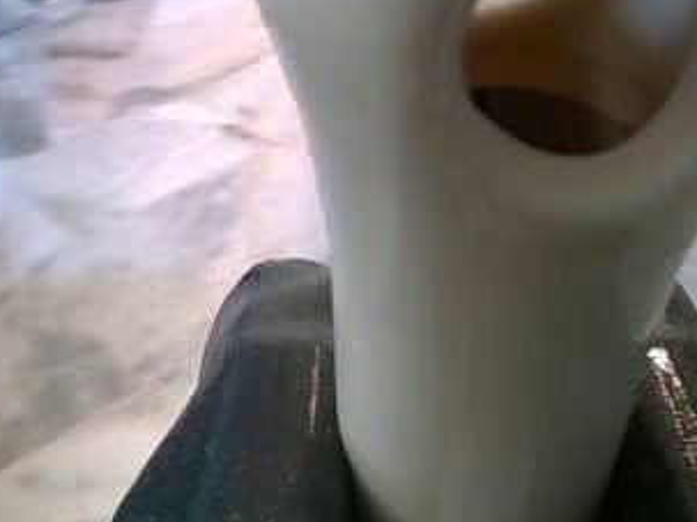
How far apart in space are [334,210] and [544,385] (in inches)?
0.65

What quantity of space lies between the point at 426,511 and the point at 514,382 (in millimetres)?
13

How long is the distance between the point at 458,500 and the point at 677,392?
20mm

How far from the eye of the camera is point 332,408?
6.8cm

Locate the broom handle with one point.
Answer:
[555,157]

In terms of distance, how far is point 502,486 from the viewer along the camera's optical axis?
6.2cm

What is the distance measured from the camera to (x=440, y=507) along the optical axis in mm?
63

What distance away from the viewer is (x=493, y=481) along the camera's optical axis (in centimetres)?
6.1

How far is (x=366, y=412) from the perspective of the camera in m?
0.062

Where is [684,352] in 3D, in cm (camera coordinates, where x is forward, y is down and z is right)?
(7.4, 0.7, 2.7)

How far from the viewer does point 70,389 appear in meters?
1.169

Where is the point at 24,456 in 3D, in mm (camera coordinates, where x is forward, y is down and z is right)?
(1088, 223, -370)

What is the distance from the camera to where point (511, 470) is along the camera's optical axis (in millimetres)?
61

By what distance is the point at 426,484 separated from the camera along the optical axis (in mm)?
62
